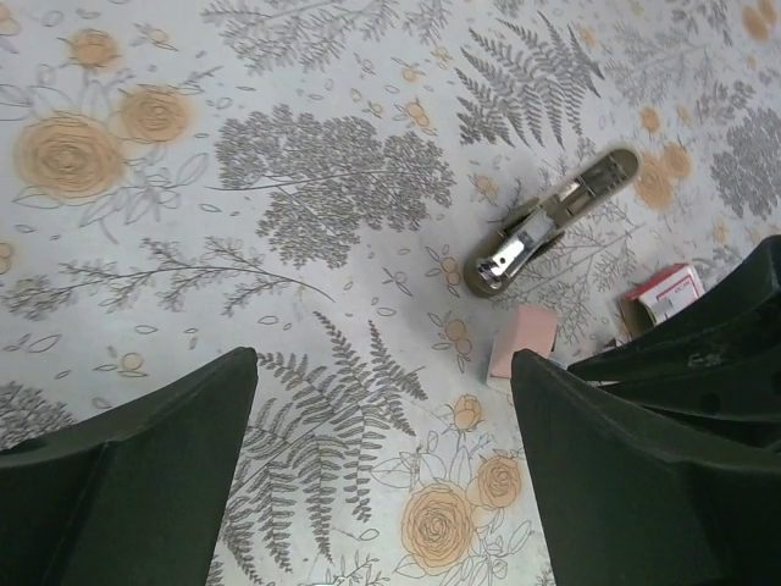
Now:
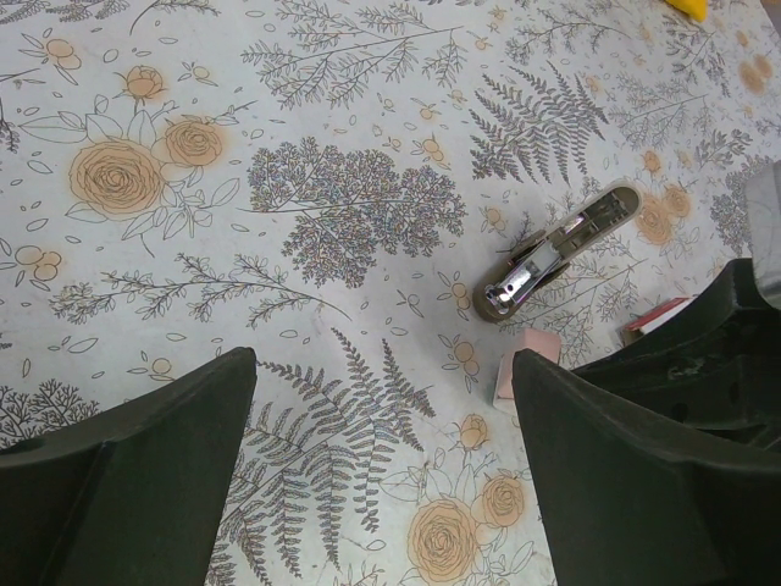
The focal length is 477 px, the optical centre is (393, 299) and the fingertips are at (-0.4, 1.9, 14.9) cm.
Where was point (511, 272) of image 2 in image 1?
[504, 244]
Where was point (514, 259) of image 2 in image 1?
[506, 230]
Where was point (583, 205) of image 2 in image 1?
[578, 170]
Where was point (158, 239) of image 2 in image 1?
[120, 224]
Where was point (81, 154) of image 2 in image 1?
[26, 132]
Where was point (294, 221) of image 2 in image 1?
[269, 198]
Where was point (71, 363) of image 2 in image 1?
[31, 363]
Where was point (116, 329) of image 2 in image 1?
[79, 324]
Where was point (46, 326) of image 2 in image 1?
[2, 325]
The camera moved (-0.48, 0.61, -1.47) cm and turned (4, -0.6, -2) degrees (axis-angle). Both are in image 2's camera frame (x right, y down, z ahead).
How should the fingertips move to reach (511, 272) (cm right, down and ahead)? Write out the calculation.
In image 1: (504, 244)
Lens distortion: small
With the camera's turn undone = (504, 244) rotated by (-4, 0.6, 2) degrees = (510, 281)
Disparity in y = 281 - 272 = 9 px, too small to triangulate
Depth: about 27.9 cm
Right of the camera = (x - centre x) * depth / focal length = (511 - 393) * 27.9 / 477 = 6.9 cm
Down from the camera = (y - centre y) * depth / focal length = (272 - 299) * 27.9 / 477 = -1.6 cm
Offset = (right, down, depth) - fingertips = (6.9, -1.6, 27.9) - (-0.4, 1.9, 14.9) = (7.3, -3.5, 13.0) cm
Between the fingers? no
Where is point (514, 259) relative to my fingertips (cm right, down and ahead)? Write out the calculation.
In image 1: (506, 230)
Lens distortion: small
With the camera's turn undone = (506, 230) rotated by (-4, 0.6, 2) degrees = (512, 268)
Disparity in y = 268 - 259 = 9 px, too small to triangulate
Depth: about 28.9 cm
Right of the camera = (x - centre x) * depth / focal length = (514 - 393) * 28.9 / 477 = 7.3 cm
Down from the camera = (y - centre y) * depth / focal length = (259 - 299) * 28.9 / 477 = -2.4 cm
Offset = (right, down, depth) - fingertips = (7.3, -2.4, 28.9) - (-0.4, 1.9, 14.9) = (7.7, -4.3, 14.0) cm
Between the fingers? no
